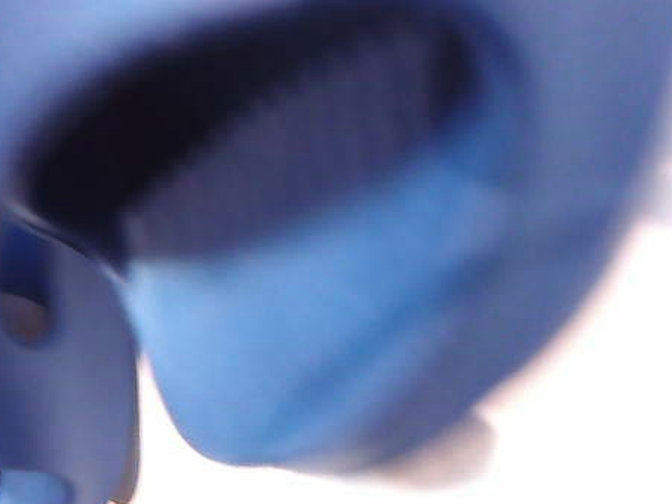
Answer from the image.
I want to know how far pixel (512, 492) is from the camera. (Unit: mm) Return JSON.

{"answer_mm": 95}

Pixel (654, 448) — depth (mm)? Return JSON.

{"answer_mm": 78}

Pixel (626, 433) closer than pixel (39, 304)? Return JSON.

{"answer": true}

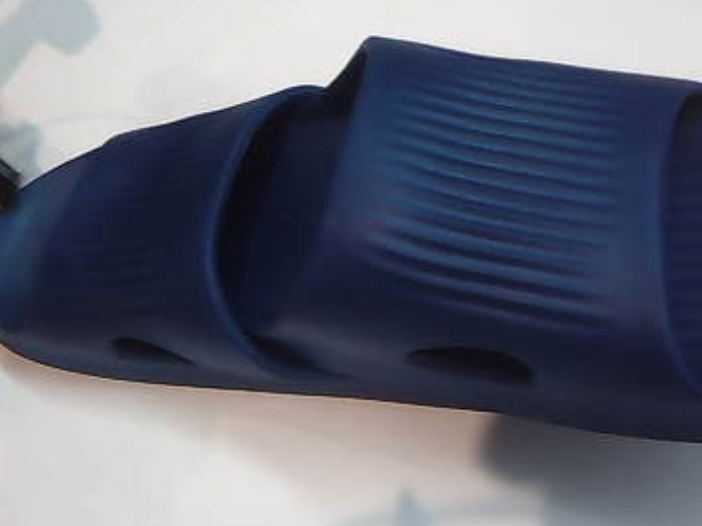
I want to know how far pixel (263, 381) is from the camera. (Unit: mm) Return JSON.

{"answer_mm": 325}

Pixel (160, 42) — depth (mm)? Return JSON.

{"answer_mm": 463}

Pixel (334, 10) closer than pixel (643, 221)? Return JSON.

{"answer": false}

